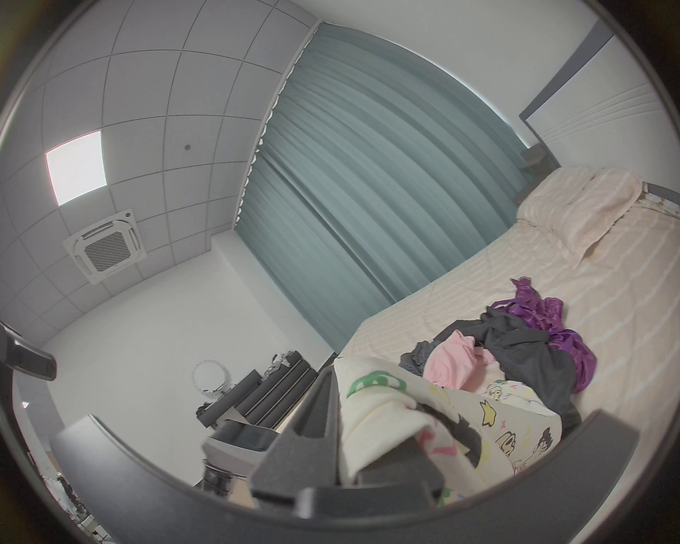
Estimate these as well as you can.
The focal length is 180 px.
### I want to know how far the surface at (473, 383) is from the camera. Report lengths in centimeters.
around 37.1 centimeters

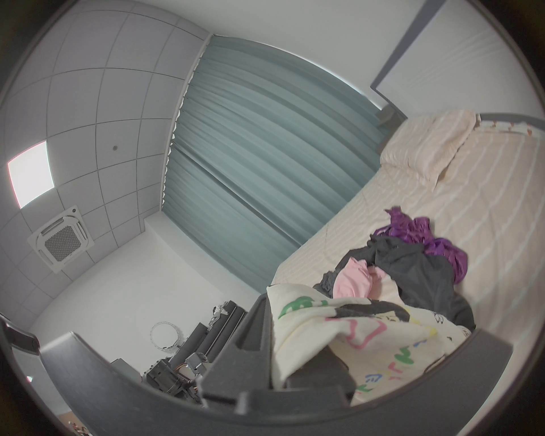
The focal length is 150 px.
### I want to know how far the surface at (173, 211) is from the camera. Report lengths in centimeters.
around 269.0 centimeters

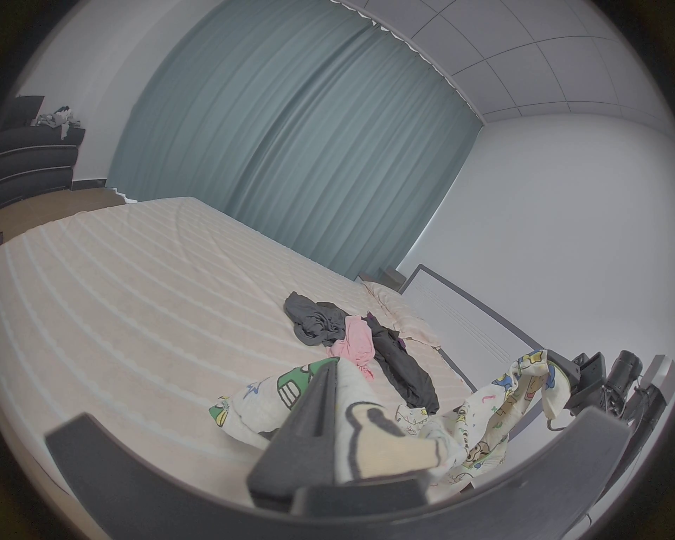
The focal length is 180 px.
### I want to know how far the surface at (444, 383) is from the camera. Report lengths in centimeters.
around 74.3 centimeters

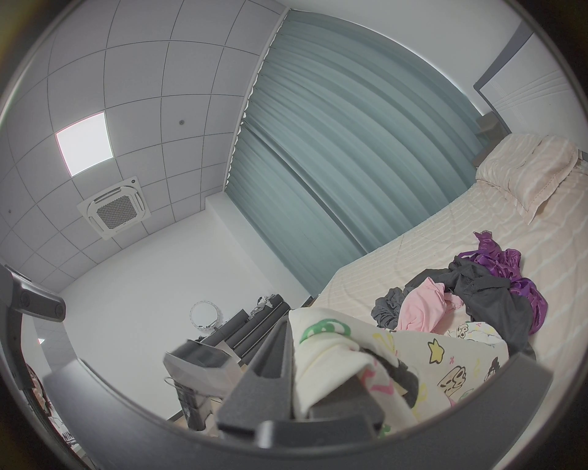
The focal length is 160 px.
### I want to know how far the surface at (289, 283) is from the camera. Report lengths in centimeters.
around 292.6 centimeters

